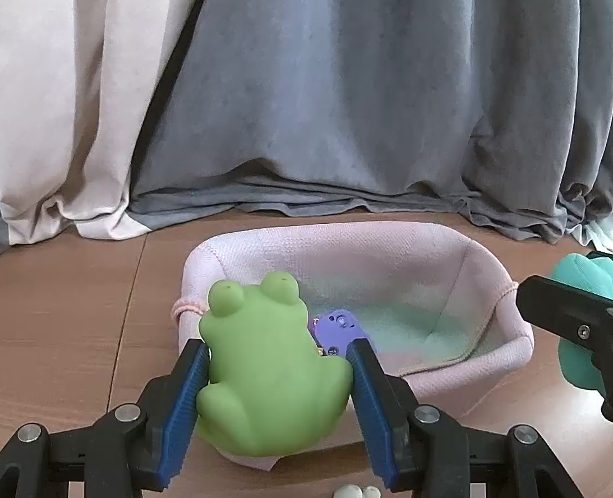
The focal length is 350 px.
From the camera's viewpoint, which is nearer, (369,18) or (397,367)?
(397,367)

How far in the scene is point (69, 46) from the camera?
0.26 metres

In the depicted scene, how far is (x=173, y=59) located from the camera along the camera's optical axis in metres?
0.36

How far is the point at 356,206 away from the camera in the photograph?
1.811 feet

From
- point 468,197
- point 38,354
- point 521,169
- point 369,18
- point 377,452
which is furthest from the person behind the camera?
point 468,197

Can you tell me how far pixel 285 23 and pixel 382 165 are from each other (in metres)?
0.27

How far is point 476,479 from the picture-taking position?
0.06m

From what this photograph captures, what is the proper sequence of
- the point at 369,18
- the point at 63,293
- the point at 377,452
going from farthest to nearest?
the point at 369,18 → the point at 63,293 → the point at 377,452

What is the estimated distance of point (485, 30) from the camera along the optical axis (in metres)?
0.40

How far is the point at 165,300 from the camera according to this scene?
34.3 centimetres

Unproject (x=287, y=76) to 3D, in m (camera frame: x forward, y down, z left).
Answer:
(0.371, -0.203, 0.018)

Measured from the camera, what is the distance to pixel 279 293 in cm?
11.4

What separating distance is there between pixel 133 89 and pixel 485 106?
51.1 cm

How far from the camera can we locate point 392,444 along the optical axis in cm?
7.0

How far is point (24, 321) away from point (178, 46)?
14.59 inches

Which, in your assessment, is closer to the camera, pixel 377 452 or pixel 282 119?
pixel 377 452

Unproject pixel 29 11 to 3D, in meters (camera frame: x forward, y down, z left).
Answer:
(0.196, -0.242, 0.265)

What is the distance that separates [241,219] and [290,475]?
359mm

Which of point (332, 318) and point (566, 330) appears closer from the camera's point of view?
point (566, 330)

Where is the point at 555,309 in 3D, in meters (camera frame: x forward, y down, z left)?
(0.100, 0.021, -0.090)

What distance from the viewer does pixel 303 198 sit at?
0.52 m

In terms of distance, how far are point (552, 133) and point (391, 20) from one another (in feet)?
0.93

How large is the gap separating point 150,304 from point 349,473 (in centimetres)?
25.4
